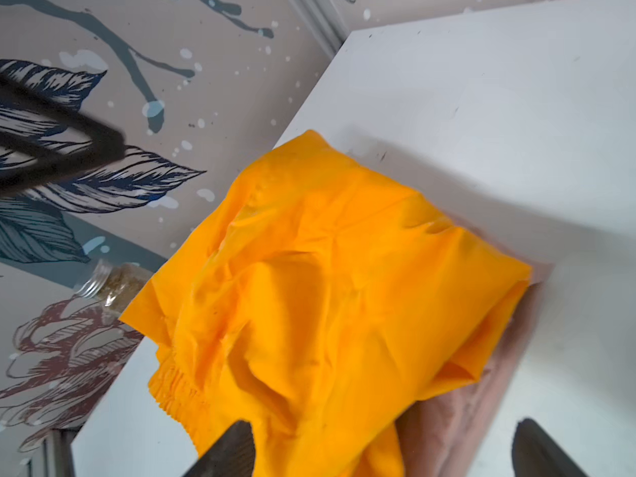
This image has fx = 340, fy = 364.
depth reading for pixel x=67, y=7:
18.3 in
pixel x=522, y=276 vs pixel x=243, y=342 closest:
pixel x=522, y=276
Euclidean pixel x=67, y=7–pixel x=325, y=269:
18.0 in
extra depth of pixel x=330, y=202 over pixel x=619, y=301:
3.4 in
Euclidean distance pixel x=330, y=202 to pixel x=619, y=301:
8.0 in
